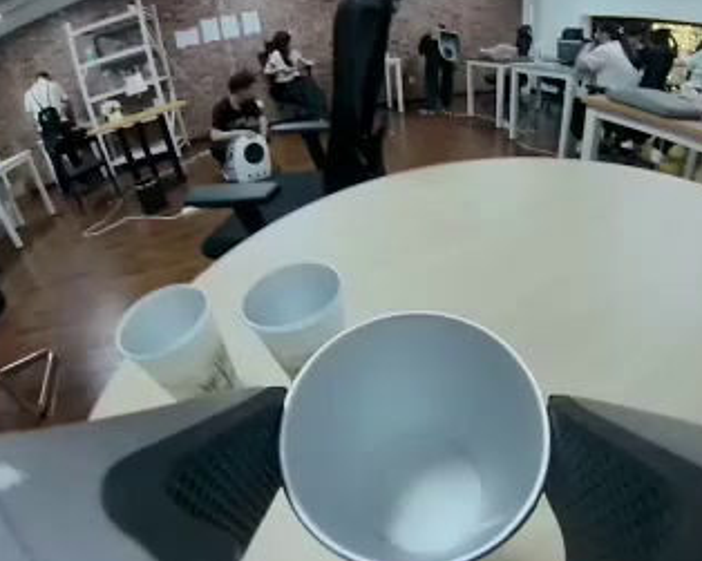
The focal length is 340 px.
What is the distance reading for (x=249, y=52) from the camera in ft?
12.254

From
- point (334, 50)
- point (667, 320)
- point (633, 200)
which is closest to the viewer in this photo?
point (667, 320)

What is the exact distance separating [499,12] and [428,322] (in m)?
5.634

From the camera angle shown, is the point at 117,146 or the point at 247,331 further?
the point at 117,146

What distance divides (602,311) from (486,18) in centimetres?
534.8

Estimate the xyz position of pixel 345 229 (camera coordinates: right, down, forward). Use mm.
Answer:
(-9, -72, 477)

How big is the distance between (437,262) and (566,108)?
256.6cm

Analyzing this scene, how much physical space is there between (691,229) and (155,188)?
3136 mm

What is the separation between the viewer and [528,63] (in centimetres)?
229.5

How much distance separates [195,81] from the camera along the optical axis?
381.5cm

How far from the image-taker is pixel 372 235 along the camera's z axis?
17.89 inches

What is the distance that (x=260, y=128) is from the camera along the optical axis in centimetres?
259.1

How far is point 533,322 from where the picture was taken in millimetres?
285

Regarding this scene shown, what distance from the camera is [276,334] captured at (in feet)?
0.721

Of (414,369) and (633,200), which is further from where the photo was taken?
(633,200)

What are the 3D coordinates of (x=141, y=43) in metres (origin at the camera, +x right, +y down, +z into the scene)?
(-2.653, -2.720, 3.278)

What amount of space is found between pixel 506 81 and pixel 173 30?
4159 millimetres

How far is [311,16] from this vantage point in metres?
3.593

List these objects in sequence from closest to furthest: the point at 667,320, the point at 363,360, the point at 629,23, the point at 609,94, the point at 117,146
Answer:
the point at 363,360 < the point at 667,320 < the point at 609,94 < the point at 629,23 < the point at 117,146

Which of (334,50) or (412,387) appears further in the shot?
(334,50)

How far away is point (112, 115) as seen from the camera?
8.910 feet

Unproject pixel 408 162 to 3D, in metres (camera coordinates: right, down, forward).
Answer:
(0.465, -0.997, 2.696)

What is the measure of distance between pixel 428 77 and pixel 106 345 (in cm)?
411.2
